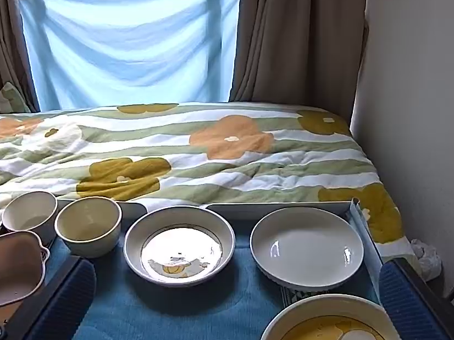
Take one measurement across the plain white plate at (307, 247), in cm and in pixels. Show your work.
Actual size ~ 17.7 cm
Edge pixels: (249, 249), (364, 249)
Apparent size = 364 - 249 = 115 px
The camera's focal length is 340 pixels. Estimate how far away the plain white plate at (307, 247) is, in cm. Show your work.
Depth = focal length * actual size / apparent size = 340 * 17.7 / 115 = 52.3 cm
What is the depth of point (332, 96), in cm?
165.9
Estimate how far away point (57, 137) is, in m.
1.152
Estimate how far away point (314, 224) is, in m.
0.549
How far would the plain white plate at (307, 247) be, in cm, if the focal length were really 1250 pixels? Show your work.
Depth = focal length * actual size / apparent size = 1250 * 17.7 / 115 = 192.4 cm
